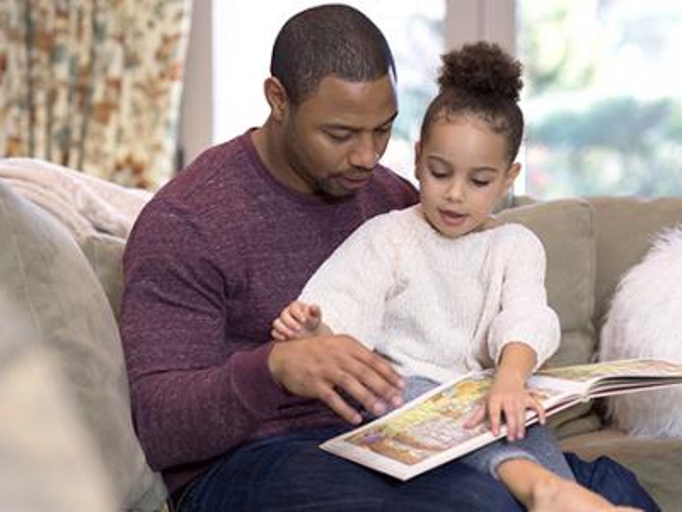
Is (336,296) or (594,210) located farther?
(594,210)

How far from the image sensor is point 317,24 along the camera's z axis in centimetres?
185

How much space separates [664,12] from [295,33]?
2.74 m

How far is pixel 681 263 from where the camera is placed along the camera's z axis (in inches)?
92.1

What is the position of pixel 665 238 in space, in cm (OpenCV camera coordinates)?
(57, -3, 246)

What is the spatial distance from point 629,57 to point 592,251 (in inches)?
80.7

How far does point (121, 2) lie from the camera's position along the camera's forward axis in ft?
14.7

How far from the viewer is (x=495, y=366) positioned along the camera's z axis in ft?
6.14

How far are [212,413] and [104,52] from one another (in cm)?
300

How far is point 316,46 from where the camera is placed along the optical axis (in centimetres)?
183

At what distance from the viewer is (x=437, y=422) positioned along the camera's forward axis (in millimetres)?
1681

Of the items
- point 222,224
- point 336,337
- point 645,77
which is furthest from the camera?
point 645,77

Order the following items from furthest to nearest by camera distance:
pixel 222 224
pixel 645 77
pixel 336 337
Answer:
pixel 645 77, pixel 222 224, pixel 336 337

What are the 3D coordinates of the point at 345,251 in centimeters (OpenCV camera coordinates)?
(1, -1, 187)

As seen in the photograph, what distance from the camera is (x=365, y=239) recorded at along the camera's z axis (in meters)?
1.89

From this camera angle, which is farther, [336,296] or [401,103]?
[401,103]

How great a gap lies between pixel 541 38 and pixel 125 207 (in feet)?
7.98

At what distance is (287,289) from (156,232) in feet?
0.61

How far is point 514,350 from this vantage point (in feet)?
5.71

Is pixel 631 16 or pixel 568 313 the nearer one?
pixel 568 313

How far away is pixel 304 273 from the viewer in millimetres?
1867

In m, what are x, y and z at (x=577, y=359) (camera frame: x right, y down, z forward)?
(0.41, 0.18, 2.40)

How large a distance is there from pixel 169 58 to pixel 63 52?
334 mm
